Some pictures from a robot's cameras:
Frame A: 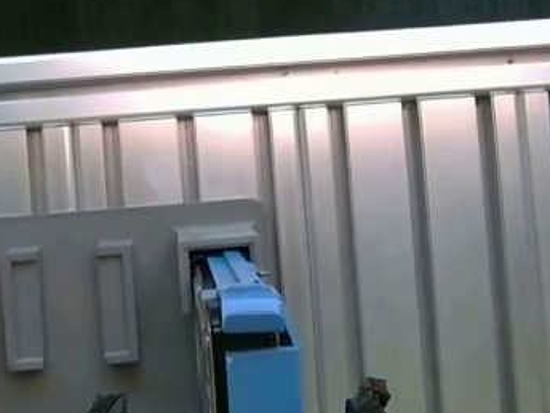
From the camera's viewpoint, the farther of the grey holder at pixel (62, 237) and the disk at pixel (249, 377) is the grey holder.
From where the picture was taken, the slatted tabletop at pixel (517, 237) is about 13.8 inches away.
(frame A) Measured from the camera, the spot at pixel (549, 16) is 48.0 inches away.
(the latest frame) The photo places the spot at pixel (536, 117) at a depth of 13.8 inches.
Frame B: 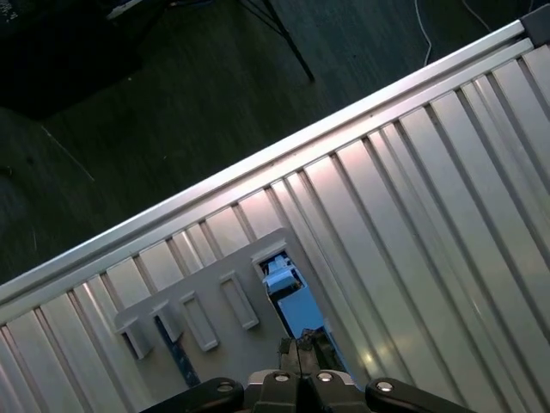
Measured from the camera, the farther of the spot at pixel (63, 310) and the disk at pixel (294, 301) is the spot at pixel (63, 310).
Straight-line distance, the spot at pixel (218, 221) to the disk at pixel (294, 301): 7.0 inches.
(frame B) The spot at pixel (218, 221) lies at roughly 14.4 inches from the camera.
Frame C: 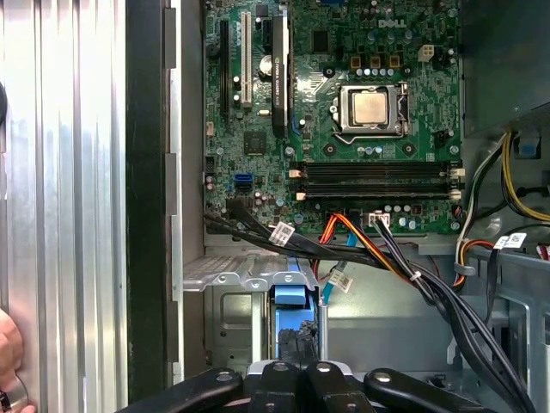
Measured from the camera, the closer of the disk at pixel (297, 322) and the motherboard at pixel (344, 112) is the disk.
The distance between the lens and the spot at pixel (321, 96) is 12.9 inches.
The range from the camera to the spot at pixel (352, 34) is 12.8 inches.
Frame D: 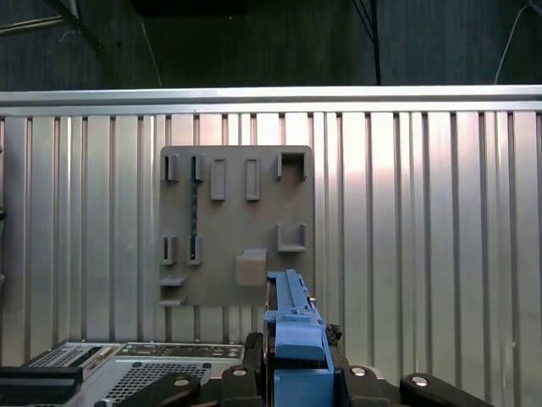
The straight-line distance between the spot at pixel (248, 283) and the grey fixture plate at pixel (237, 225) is 5.7 inches.
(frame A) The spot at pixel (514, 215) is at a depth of 13.8 inches.
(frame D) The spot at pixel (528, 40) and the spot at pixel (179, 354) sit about 64.9 inches from each other.
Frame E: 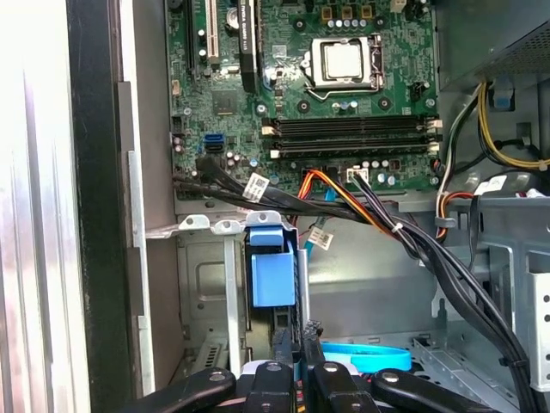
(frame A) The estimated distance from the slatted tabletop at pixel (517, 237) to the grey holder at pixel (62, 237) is 9.3 inches.
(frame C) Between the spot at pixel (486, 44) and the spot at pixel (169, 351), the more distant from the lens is the spot at pixel (486, 44).
